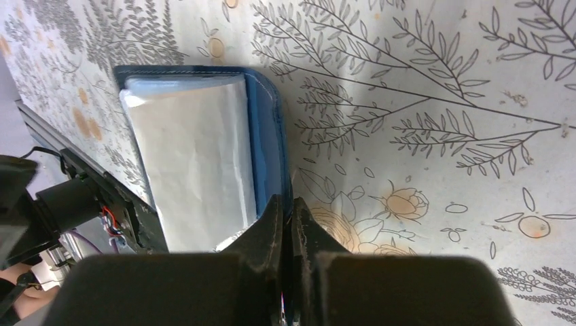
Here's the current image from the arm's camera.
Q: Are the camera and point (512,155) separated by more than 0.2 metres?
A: Nope
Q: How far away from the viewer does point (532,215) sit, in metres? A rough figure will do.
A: The camera is 0.11 metres from point (532,215).
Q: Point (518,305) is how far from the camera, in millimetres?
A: Somewhere near 122 millimetres.
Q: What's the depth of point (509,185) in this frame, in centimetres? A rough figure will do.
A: It's roughly 11 centimetres from the lens.
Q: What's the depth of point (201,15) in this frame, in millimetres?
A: Maybe 167 millimetres.
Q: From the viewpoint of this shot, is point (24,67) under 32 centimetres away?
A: Nope
